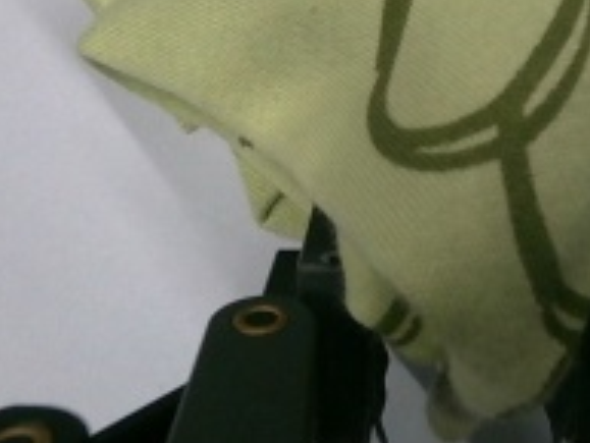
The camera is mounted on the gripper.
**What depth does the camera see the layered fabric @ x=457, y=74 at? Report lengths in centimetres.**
approximately 5 cm

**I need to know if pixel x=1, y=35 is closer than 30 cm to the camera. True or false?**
true

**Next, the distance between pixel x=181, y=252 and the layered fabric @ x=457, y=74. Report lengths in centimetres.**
approximately 8 cm

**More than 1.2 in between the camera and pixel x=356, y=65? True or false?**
true

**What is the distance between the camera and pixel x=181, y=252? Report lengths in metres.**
approximately 0.12 m

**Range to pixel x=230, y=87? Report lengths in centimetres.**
approximately 7 cm

